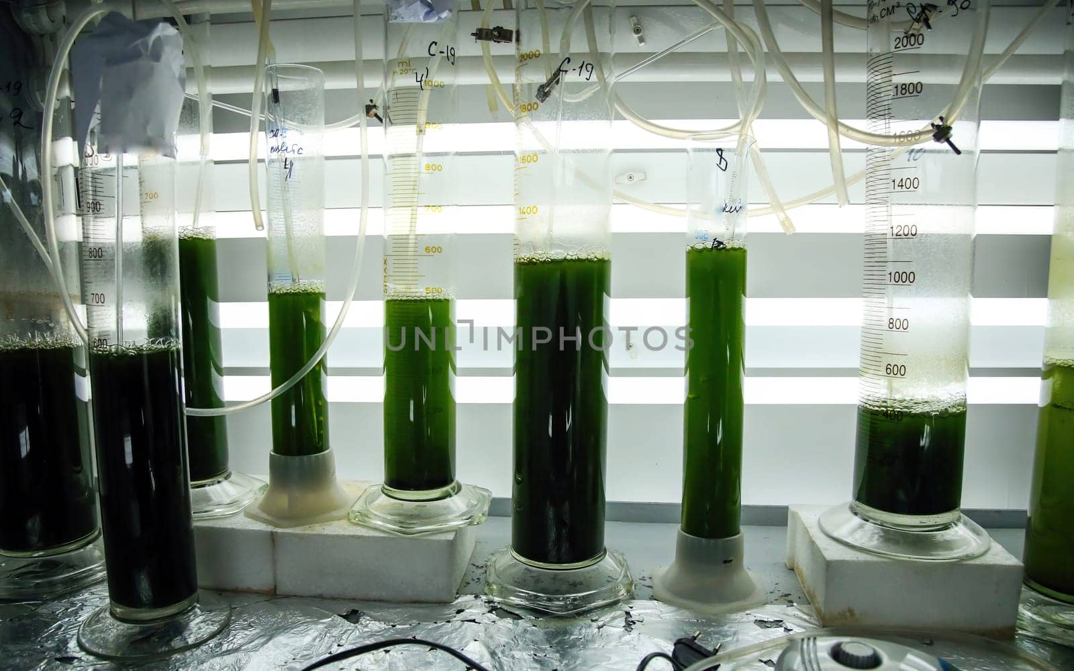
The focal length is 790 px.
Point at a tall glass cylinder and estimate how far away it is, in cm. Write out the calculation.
Position in the image: (139, 406)
Edge pixels: (126, 156), (152, 655)
Apparent span = √((152 - 126)² + (655 - 156)²) = 500 px
Real span ≈ 37.3 cm
Depth = focal length × real span / apparent span = 790 × 37.3 / 500 = 58.9 cm
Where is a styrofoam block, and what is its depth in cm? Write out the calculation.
Position in the image: (332, 559)
Edge pixels: (197, 551), (465, 565)
Apparent span = √((465 - 197)² + (565 - 551)²) = 268 px
Real span ≈ 22.5 cm
Depth = focal length × real span / apparent span = 790 × 22.5 / 268 = 66.3 cm
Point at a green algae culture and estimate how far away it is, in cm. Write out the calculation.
Position in the image: (561, 410)
Edge pixels: (556, 563), (563, 259)
Apparent span = √((563 - 556)² + (563 - 259)²) = 304 px
Real span ≈ 24.3 cm
Depth = focal length × real span / apparent span = 790 × 24.3 / 304 = 63.1 cm
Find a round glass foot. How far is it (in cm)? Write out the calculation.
Position in the image: (907, 540)
Edge pixels: (821, 527), (988, 547)
Apparent span = √((988 - 821)² + (547 - 527)²) = 168 px
Real span ≈ 13.1 cm
Depth = focal length × real span / apparent span = 790 × 13.1 / 168 = 61.6 cm
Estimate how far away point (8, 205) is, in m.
0.680
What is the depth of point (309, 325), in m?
0.707
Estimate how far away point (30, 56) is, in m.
0.698
